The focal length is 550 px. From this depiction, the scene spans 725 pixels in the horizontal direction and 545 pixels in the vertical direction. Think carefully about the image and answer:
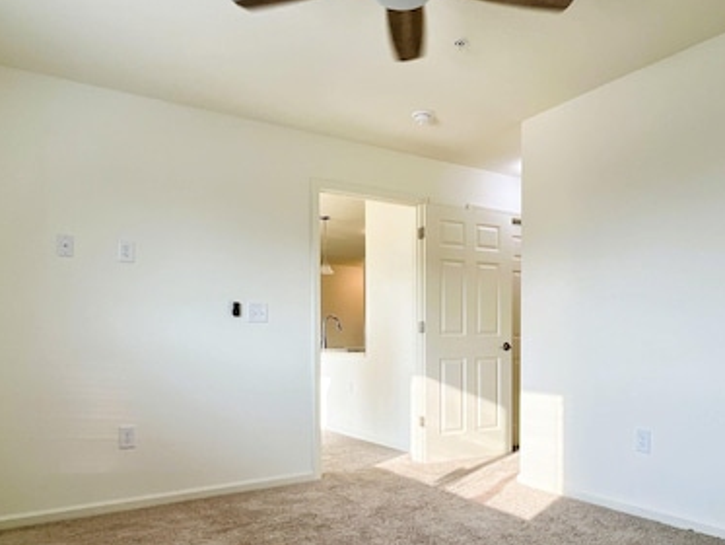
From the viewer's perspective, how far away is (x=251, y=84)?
3145 mm

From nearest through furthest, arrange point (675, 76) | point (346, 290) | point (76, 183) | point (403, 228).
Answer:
point (675, 76)
point (76, 183)
point (403, 228)
point (346, 290)

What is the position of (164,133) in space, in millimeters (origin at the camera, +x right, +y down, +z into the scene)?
(-1139, -809, 3440)

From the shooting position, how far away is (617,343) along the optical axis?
2.88 m

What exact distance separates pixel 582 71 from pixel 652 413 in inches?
71.7

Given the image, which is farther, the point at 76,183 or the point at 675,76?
the point at 76,183

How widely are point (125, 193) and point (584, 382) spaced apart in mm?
2821

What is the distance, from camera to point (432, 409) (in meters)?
4.12

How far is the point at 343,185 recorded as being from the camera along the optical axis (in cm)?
394

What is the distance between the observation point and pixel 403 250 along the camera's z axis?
4.64m

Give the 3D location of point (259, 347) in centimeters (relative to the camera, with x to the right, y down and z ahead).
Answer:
(-64, 48, 361)

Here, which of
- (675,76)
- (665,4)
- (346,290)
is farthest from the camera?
(346,290)

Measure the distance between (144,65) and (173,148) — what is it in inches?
22.4

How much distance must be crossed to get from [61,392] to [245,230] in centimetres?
134

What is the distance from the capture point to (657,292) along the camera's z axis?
2694 mm

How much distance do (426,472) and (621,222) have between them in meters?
2.14

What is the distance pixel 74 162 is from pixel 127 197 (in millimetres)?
300

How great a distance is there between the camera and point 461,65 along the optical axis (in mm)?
2808

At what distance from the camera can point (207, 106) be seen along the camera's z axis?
3.50 m

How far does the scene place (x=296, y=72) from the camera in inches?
117

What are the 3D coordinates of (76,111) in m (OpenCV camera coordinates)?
(-1.52, -0.86, 3.23)

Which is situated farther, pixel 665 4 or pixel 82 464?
pixel 82 464

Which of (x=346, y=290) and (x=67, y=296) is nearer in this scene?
(x=67, y=296)
